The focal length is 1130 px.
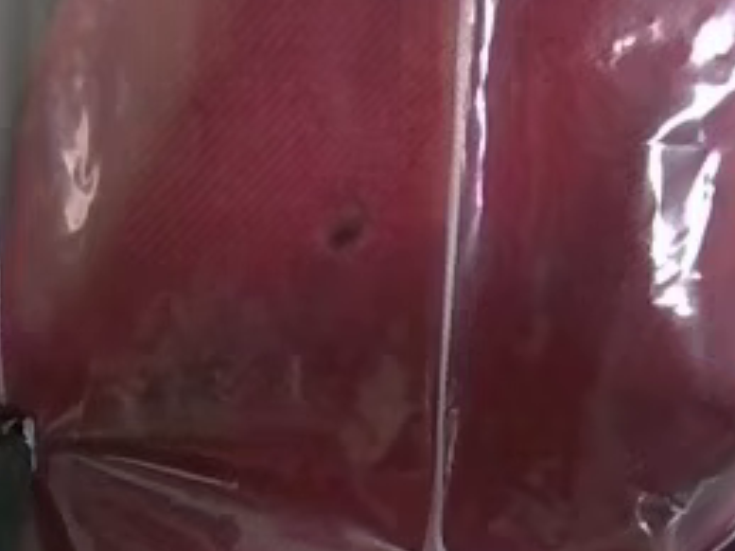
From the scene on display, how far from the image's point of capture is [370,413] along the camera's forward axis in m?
0.102

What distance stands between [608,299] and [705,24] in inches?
0.99

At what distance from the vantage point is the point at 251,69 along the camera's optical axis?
0.096 m

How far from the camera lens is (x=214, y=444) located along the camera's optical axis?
0.101 metres

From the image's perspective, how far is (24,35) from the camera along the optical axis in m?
0.095

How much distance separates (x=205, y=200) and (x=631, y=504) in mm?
49

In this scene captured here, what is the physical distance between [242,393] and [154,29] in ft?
0.105

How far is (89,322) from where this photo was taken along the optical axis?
98 mm

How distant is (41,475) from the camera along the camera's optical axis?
0.322ft

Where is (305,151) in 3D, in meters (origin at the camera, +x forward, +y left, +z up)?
(0.097, 0.005, 0.010)

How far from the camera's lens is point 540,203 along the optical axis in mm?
103

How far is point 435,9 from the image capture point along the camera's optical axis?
0.097 m

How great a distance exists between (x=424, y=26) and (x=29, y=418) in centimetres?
4.8

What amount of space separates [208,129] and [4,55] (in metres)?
0.018

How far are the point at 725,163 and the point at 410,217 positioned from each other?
29mm

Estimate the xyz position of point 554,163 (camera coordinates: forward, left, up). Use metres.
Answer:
(0.102, -0.016, 0.010)

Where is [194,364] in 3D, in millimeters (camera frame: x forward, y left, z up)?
(99, 15, -8)

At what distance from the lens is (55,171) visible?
3.83 inches
